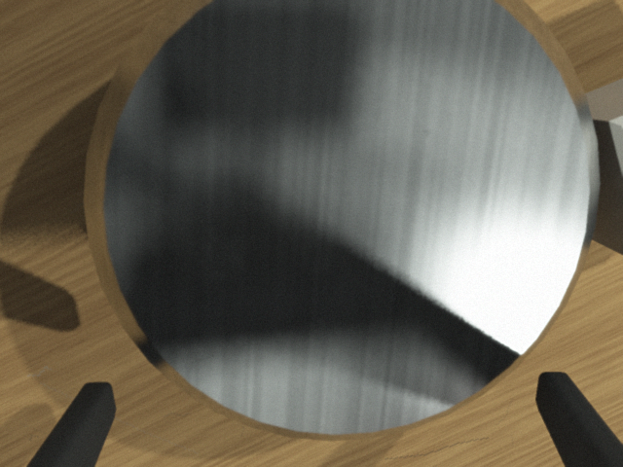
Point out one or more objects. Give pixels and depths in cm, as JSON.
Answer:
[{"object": "can", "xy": [341, 204], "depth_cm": 9.3}]

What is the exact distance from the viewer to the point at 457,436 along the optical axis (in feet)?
0.480

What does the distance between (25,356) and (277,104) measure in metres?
0.087

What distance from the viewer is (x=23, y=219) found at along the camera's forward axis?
0.124 meters

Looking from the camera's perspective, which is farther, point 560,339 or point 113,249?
point 560,339

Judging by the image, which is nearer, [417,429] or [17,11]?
[17,11]

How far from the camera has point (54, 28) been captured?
115mm

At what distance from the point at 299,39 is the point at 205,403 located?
0.062 m

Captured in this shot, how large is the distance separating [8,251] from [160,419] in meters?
0.051

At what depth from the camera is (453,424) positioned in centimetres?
14.5

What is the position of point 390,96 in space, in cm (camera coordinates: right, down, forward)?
(1.2, -2.1, 8.9)

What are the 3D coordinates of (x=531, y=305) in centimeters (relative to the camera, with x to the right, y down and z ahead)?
(3.7, 1.2, 10.0)

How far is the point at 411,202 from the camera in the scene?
0.307 ft

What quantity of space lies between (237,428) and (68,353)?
42 mm

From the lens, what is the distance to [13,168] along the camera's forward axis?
0.121 m

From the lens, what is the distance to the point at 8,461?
0.454 ft

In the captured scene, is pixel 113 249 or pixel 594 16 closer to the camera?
pixel 113 249

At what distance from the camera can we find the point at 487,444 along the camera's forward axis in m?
0.148
